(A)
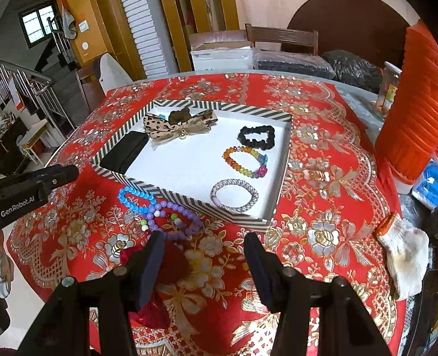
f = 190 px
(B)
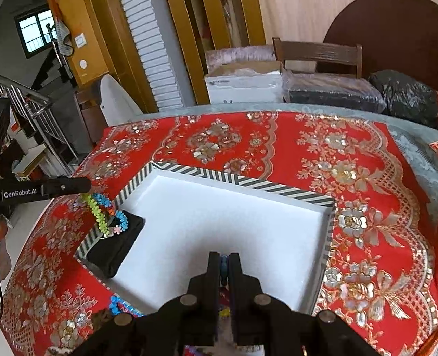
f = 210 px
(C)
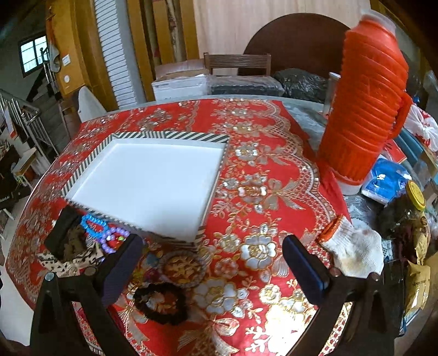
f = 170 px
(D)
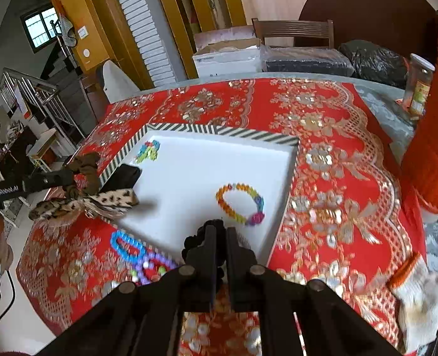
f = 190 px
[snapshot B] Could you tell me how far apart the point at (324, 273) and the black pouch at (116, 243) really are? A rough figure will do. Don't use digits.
Twenty-eight centimetres
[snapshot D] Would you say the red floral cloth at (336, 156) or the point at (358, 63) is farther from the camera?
The point at (358, 63)
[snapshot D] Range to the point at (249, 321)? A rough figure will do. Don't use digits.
Seventeen centimetres
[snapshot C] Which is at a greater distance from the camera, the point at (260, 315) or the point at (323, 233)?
The point at (323, 233)
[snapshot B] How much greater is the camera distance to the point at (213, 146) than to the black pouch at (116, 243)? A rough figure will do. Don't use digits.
Eighteen centimetres
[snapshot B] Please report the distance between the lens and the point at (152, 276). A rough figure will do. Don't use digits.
Twenty-five centimetres
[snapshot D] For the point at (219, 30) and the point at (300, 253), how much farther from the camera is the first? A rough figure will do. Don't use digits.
Fifty-nine centimetres
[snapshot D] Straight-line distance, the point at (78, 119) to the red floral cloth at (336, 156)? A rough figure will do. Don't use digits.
Two hundred eighty-nine centimetres
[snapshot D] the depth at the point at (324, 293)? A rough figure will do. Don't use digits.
Six centimetres
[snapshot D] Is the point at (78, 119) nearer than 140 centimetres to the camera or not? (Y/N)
N
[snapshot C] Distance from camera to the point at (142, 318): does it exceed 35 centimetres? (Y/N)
N
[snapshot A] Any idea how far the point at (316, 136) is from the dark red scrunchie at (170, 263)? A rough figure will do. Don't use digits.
Thirty-four centimetres
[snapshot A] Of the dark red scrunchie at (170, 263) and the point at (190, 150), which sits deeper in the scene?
The point at (190, 150)
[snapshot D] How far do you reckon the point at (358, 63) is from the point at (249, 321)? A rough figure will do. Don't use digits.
Eighty-five centimetres
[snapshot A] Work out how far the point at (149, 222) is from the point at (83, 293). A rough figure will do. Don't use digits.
Eighteen centimetres
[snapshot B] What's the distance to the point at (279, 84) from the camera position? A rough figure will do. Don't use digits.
Sixty centimetres
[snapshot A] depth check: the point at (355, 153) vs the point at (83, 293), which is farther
The point at (355, 153)
